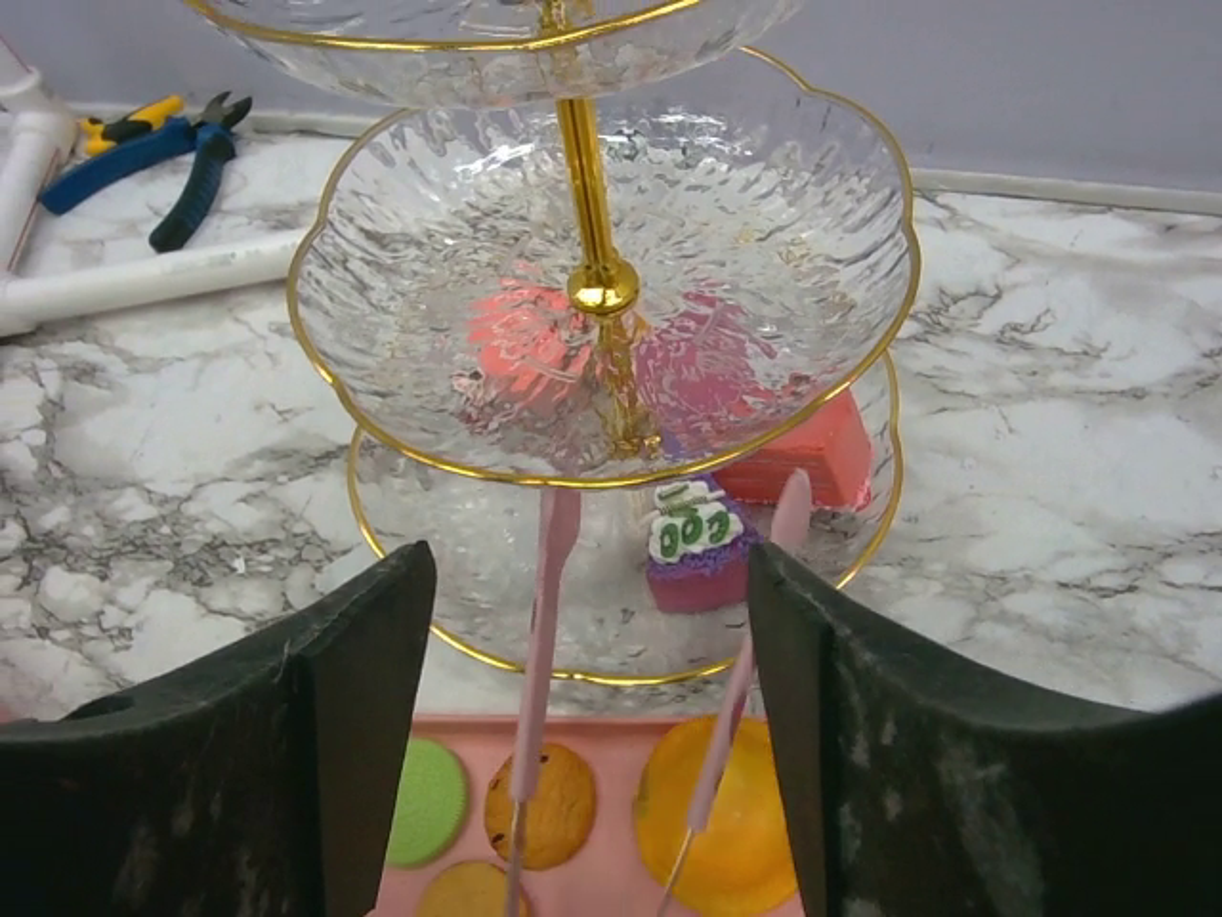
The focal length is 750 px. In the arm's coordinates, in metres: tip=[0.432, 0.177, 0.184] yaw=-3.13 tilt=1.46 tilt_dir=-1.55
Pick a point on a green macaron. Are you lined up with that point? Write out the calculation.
Green macaron: at (430, 807)
Where the gripper would land, going straight down: (646, 755)
Offset right in the image ~ -0.080 m
Offset up in the image ~ -0.017 m
Image right, in the arm's axes = (cos(yaw), sin(yaw)) = (cos(-3.13), sin(-3.13)) = (-1.000, -0.012)
Image up, in the arm's axes = (-sin(yaw), cos(yaw)) = (0.012, -1.000)
Move = offset right * image right + offset up * image up = -0.080 * (-1.000, -0.012) + (-0.017) * (0.012, -1.000) = (0.080, 0.018) m
Target = tip + move = (0.432, 0.177) + (0.080, 0.018) = (0.512, 0.195) m
Distance to move = sqrt(0.080**2 + 0.018**2) = 0.082 m
Lined up (within 0.02 m)? 0.082 >= 0.02, so no
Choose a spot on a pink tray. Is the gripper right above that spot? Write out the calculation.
Pink tray: at (604, 879)
Where the gripper would land, going straight down: (646, 755)
Offset right in the image ~ -0.016 m
Offset up in the image ~ -0.041 m
Image right, in the arm's axes = (cos(yaw), sin(yaw)) = (cos(-3.13), sin(-3.13)) = (-1.000, -0.012)
Image up, in the arm's axes = (-sin(yaw), cos(yaw)) = (0.012, -1.000)
Move = offset right * image right + offset up * image up = -0.016 * (-1.000, -0.012) + (-0.041) * (0.012, -1.000) = (0.016, 0.041) m
Target = tip + move = (0.432, 0.177) + (0.016, 0.041) = (0.448, 0.218) m
Distance to move = sqrt(0.016**2 + 0.041**2) = 0.044 m
Lined up (within 0.02 m)? 0.044 >= 0.02, so no
